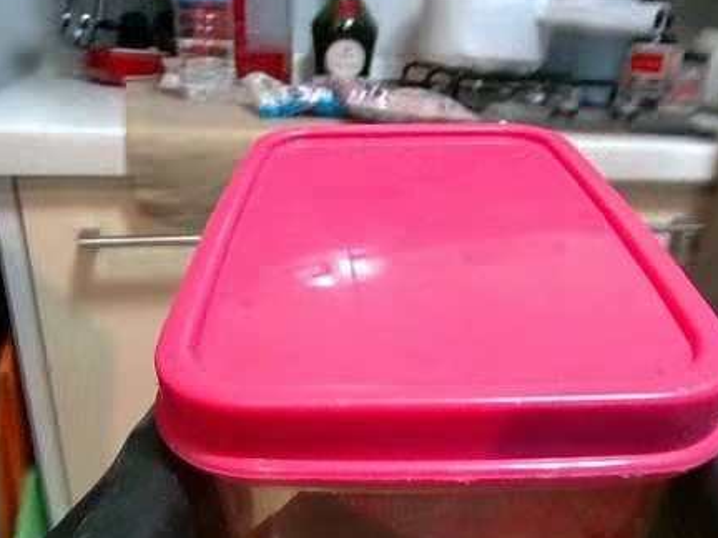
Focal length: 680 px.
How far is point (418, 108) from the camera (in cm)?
67.6
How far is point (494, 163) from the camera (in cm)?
11.5
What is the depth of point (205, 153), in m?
0.556
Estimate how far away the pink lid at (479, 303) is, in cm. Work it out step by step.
Actual size ≈ 5.9 cm
Opposite edges: (173, 306), (705, 302)
Size in pixels = √((705 - 173)² + (306 - 302)²) = 532 px
Depth = focal length × actual size / size in pixels = 680 × 5.9 / 532 = 7.5 cm
